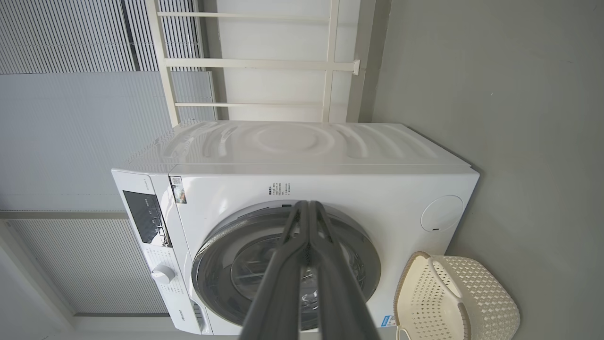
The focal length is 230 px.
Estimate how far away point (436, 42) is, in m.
0.654
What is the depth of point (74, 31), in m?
0.984
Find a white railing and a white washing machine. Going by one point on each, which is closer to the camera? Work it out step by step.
White railing: at (166, 63), depth: about 95.9 cm
White washing machine: at (213, 184), depth: about 46.4 cm
Depths: 46.4 < 95.9
Answer: white washing machine
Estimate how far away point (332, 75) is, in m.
1.068
